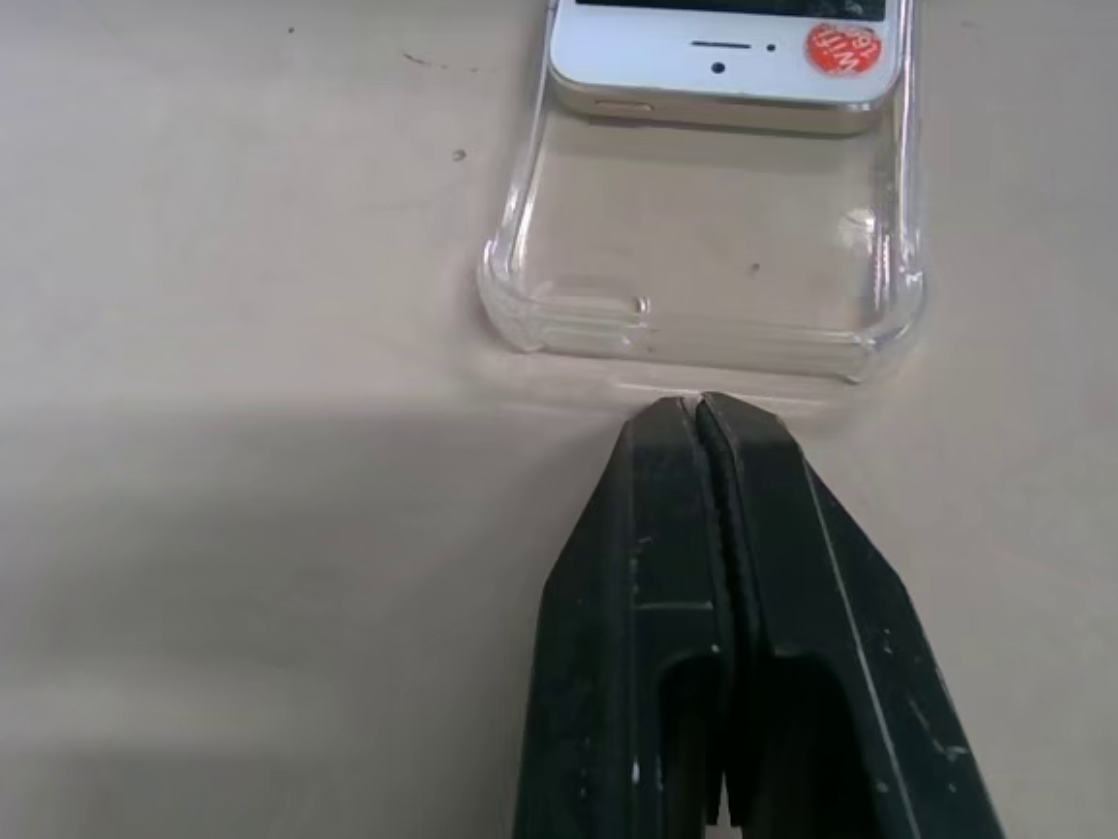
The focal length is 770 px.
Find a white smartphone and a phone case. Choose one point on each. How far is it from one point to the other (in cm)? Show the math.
White smartphone: pixel (750, 26), depth ≈ 11.7 cm
Phone case: pixel (652, 243), depth ≈ 11.2 cm
Offset across the image ≈ 3.8 cm
Depth offset = 11.7 - 11.2 = 0.5 cm
Distance = √(offset across the image² + depth offset²) = √(3.8² + 0.5²) = 3.8 cm
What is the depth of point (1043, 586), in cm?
9.2
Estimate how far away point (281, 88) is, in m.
0.13
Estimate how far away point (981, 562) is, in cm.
9.4
